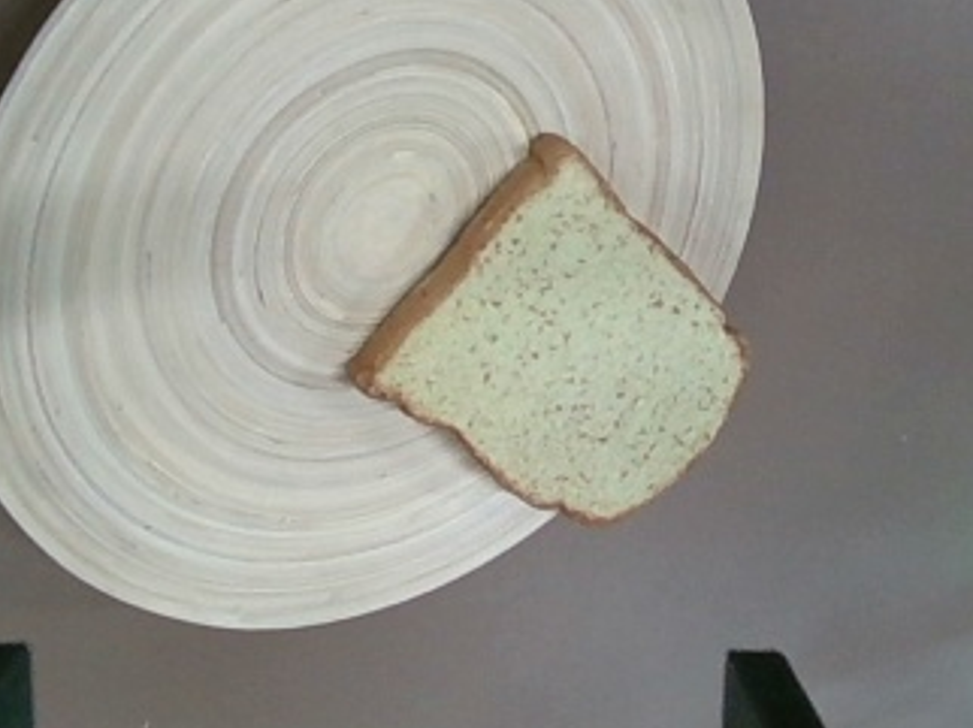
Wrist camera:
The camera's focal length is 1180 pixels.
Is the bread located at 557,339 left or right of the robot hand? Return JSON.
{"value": "right"}
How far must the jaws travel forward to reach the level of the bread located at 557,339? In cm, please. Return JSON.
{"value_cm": 28.0}
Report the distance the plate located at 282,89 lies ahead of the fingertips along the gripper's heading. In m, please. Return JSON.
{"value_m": 0.213}
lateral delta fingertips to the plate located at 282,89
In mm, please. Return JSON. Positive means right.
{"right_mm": -45}
